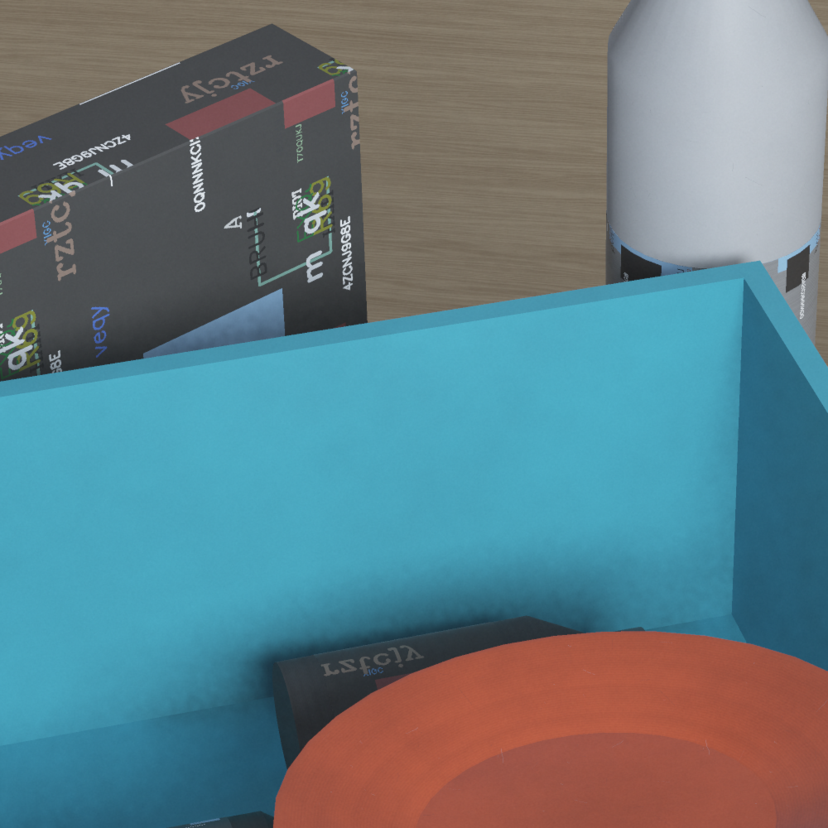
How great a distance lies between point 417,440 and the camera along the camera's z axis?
1.285 meters

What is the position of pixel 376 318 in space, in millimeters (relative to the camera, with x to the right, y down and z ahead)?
(-32, -81, 2797)

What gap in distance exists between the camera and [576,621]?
1357 millimetres

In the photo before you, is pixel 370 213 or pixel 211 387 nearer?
pixel 211 387

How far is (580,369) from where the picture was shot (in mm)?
1285

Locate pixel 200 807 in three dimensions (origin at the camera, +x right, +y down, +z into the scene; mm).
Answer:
(-83, 154, 1285)

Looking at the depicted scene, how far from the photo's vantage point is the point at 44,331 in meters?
1.304

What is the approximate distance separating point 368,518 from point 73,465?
12.4 centimetres

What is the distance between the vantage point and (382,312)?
2.804 m

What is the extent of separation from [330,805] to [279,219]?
0.332m

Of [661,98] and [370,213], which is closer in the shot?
[661,98]

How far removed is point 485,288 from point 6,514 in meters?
1.596

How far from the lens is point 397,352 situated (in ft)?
4.131

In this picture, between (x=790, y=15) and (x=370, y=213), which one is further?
(x=370, y=213)

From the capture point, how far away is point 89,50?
3199mm

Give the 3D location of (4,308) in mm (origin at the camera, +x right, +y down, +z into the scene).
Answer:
(-160, -41, 1285)

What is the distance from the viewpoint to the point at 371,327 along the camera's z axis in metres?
1.258

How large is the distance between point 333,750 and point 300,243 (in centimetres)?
30.6

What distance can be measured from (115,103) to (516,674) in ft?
1.033

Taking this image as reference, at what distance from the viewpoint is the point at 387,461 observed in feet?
4.223

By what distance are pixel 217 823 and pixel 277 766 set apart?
0.494 feet
